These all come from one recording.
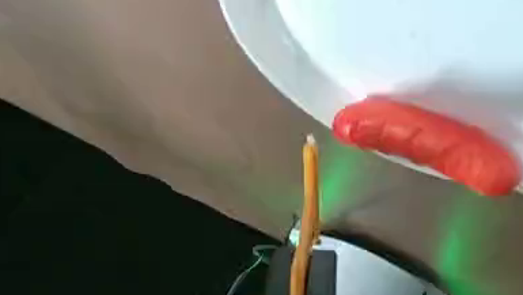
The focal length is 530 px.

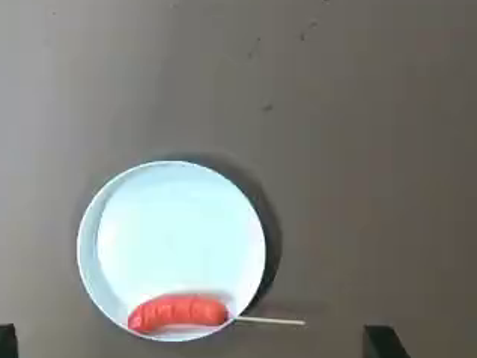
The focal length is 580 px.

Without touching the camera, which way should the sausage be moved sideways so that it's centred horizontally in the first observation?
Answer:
left
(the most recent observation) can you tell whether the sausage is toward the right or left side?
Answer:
left
